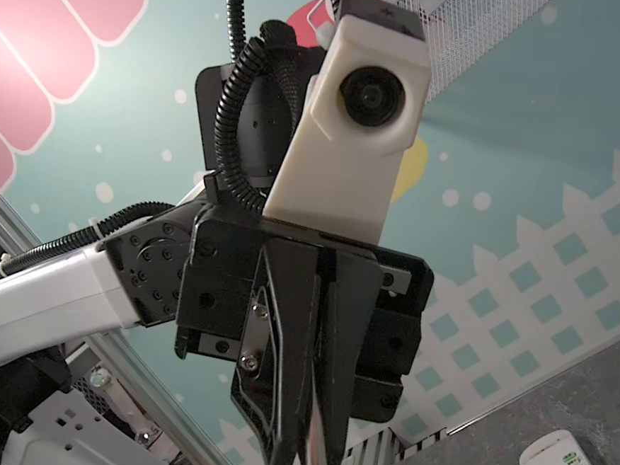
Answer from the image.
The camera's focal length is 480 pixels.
closer to camera: point [152, 277] or point [609, 159]?
point [152, 277]
Which of point [15, 280] and point [49, 102] is at the greater distance from the camera?
point [49, 102]
Based on this photo, what's the distance between point [49, 102] and point [15, 280]?
444 millimeters
Would you say point [206, 427] or point [609, 304] is farther from the camera?
point [206, 427]
Estimate depth: point [156, 68].
648 millimeters
